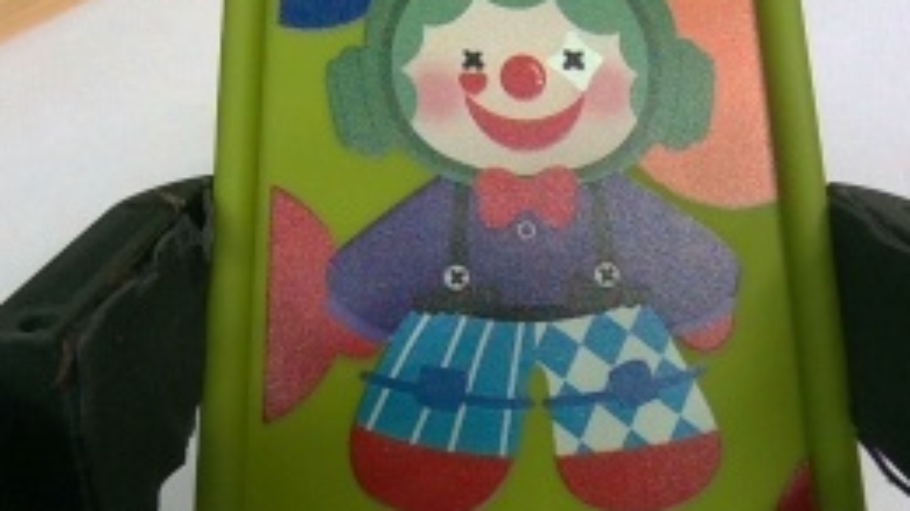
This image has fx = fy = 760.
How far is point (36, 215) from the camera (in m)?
0.270
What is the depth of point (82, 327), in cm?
6.6
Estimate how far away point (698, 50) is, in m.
0.091
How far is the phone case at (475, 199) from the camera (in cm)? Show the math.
Real span ≈ 6.9 cm
Edge pixels: (218, 199), (824, 199)
Apparent span = 824 - 218 = 606 px
Distance = focal length × real span / apparent span = 760 × 6.9 / 606 = 8.7 cm
